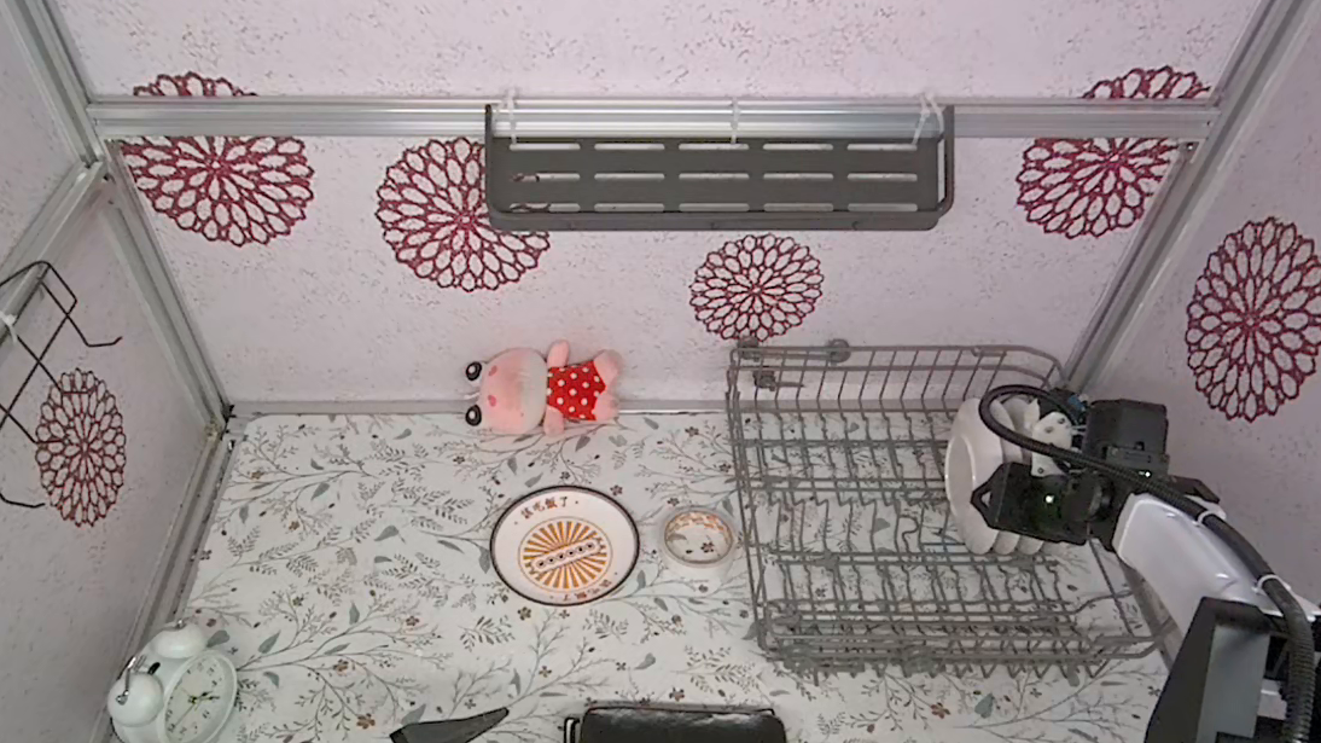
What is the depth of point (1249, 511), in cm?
94.5
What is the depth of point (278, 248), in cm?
109.2
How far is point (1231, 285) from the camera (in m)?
0.973
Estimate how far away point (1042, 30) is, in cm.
90.0
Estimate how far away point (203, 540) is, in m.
1.118
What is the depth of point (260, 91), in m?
0.938
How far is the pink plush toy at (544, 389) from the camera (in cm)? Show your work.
Edges: (469, 389), (618, 389)
Real size ≈ 19.7 cm
Apparent size = 618 − 469 = 149 px
Focal length ≈ 900 px
Depth = focal length × real size / apparent size = 900 × 19.7 / 149 = 119.0 cm
